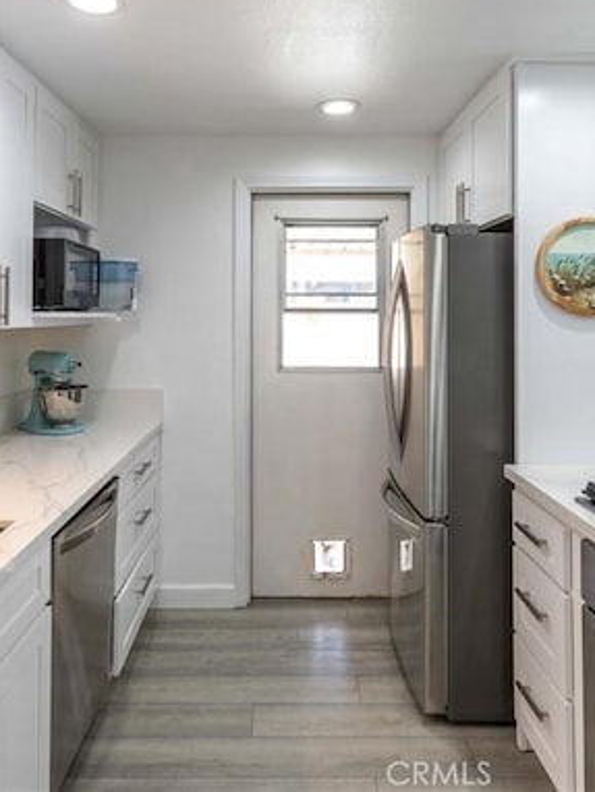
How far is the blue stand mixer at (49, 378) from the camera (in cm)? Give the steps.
Opposite edges: (53, 350), (53, 435)
Real size ≈ 37.5 cm
Size in the image = 435 - 350 = 85 px
Focal length ≈ 590 px
Depth = focal length * real size / size in the image = 590 * 37.5 / 85 = 260.3 cm
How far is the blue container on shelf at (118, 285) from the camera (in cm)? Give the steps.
Opposite edges: (118, 258), (118, 313)
Real size ≈ 26.3 cm
Size in the image = 313 - 258 = 55 px
Depth = focal length * real size / size in the image = 590 * 26.3 / 55 = 282.1 cm
